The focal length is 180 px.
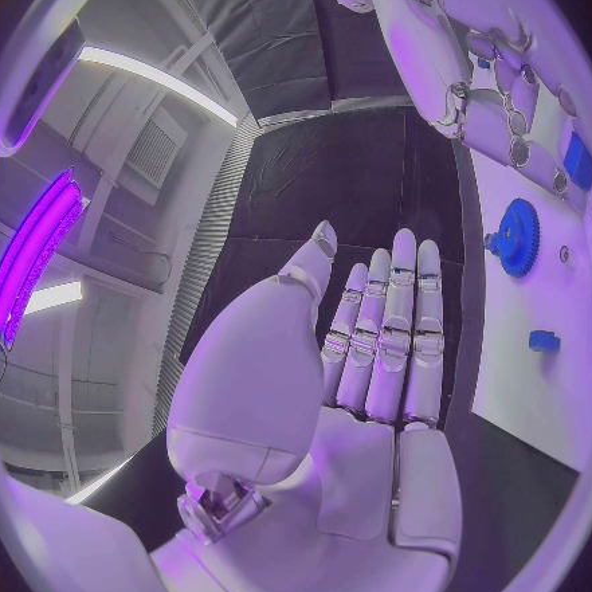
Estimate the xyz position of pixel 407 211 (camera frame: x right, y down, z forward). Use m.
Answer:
(0.450, -0.277, 0.625)

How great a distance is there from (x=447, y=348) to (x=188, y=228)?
1.944 m

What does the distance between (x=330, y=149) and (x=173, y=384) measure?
165.0 centimetres

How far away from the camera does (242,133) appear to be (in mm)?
1518

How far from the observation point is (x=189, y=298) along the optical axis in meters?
1.259

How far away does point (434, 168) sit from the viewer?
58.3 centimetres

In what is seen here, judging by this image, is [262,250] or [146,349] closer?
[262,250]

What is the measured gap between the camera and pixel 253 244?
40.95 inches

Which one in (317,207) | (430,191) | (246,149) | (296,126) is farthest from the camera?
(246,149)

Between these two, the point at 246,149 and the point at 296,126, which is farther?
the point at 246,149

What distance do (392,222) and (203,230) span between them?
140.8cm

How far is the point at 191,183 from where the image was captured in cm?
162.7

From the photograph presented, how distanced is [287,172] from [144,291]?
59.40 inches

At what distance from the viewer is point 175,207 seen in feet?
5.190

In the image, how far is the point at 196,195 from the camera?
62.06 inches

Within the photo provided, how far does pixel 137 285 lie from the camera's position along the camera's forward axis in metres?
1.318

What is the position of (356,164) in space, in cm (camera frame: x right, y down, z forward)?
(30.2, -53.3, 79.6)

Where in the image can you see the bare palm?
(363, 420)
